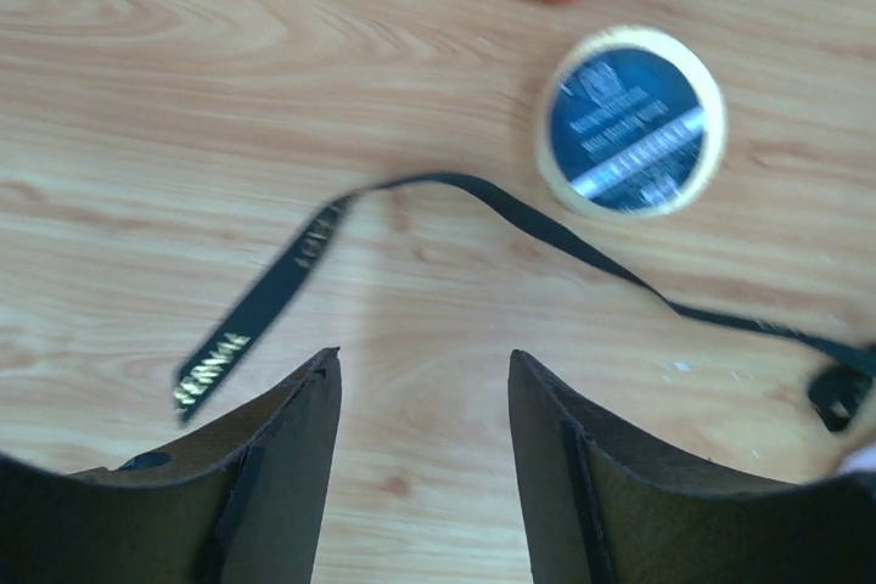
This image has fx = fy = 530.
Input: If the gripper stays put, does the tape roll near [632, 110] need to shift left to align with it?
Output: yes
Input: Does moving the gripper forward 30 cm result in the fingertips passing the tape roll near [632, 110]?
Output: yes
